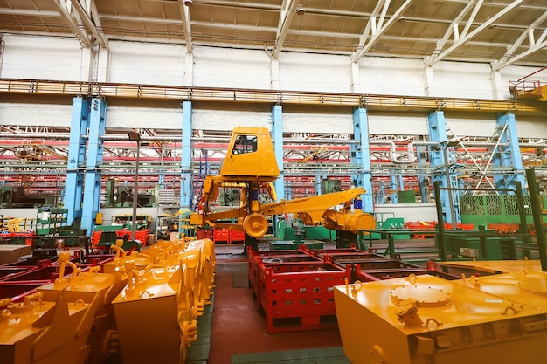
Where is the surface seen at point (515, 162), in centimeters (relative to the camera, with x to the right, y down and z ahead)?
(1397, -111, 1470)

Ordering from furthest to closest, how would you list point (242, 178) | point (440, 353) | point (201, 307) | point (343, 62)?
1. point (343, 62)
2. point (242, 178)
3. point (201, 307)
4. point (440, 353)

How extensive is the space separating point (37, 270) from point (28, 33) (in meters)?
16.2

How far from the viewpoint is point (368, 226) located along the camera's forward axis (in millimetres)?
6434

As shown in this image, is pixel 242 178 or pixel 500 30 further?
pixel 500 30

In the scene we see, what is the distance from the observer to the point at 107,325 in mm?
2281

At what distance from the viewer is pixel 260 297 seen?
12.3 ft

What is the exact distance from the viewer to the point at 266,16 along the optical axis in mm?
13680

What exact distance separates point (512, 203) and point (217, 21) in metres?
17.6

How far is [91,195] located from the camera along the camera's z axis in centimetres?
1183

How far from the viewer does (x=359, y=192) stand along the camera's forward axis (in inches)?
278

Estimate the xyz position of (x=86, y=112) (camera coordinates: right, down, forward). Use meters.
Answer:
(-9.47, -3.55, 12.95)

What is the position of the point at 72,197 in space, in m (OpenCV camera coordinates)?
(-9.46, 0.74, 11.98)

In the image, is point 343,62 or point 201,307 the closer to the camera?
point 201,307

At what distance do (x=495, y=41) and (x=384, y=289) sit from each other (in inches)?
839

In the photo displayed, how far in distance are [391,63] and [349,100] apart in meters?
4.62

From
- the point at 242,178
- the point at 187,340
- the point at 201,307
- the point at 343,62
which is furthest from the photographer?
the point at 343,62

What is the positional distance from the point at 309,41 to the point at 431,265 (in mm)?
15011

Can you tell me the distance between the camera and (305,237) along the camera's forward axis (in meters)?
12.1

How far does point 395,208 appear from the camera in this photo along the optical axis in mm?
14508

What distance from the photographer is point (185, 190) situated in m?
12.3

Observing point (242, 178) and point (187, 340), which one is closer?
point (187, 340)

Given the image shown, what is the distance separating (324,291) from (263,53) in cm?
1463
